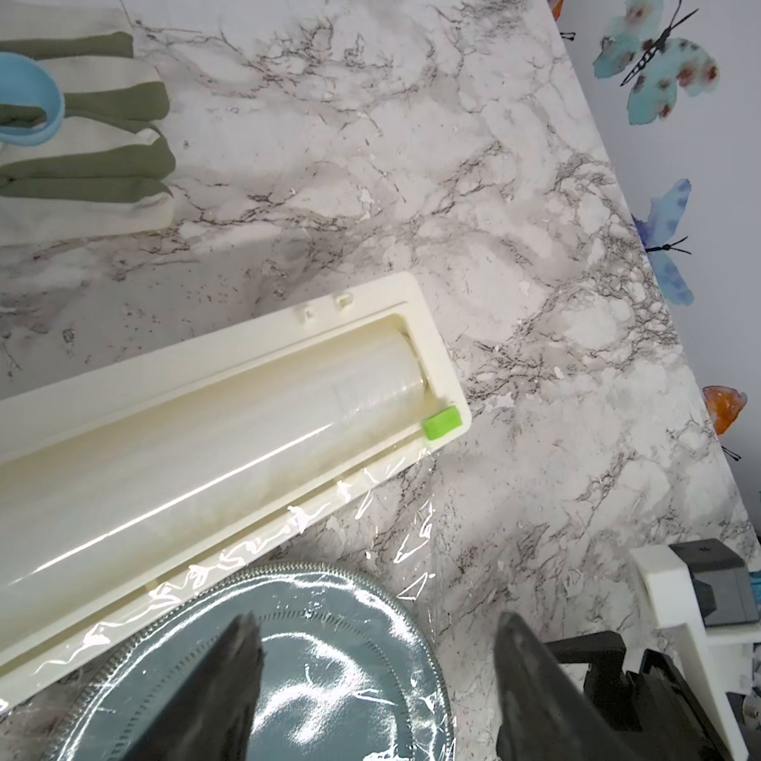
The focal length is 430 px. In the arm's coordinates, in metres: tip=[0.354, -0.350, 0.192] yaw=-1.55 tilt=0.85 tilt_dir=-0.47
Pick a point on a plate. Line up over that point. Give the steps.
Plate: pixel (354, 699)
Spot straight below the gripper: (227, 555)
Error right in the picture ≈ 0.080 m
Error up in the picture ≈ -0.081 m
Picture right, in the arm's axes = (cos(yaw), sin(yaw)) = (cos(-1.55), sin(-1.55)) = (0.021, -1.000)
Picture up, in the arm's axes = (-sin(yaw), cos(yaw)) = (1.000, 0.021)
Move = error right * picture right + error up * picture up = 0.080 * (0.021, -1.000) + (-0.081) * (1.000, 0.021) = (-0.079, -0.082) m
New position = tip + move = (0.354, -0.350) + (-0.079, -0.082) = (0.275, -0.432) m
Length of the move = sqrt((-0.079)^2 + (-0.082)^2) = 0.114 m
Lined up already (within 0.02 m)? 0.114 >= 0.02, so no
